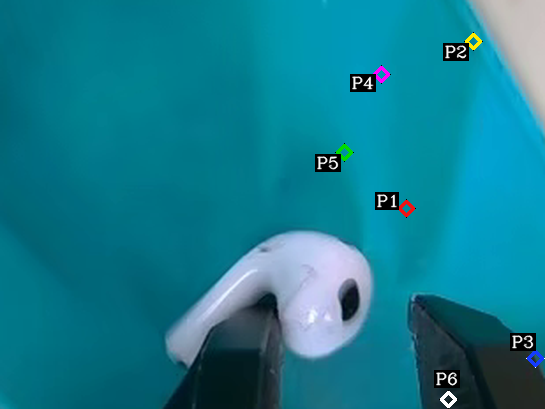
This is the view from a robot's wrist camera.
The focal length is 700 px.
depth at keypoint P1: 4.5in
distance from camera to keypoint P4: 4.2in
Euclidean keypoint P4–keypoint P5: 0.5in
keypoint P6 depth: 3.1in
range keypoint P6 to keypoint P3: 0.4in
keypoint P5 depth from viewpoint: 4.3in
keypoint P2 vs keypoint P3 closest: keypoint P3
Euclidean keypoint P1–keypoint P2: 1.1in
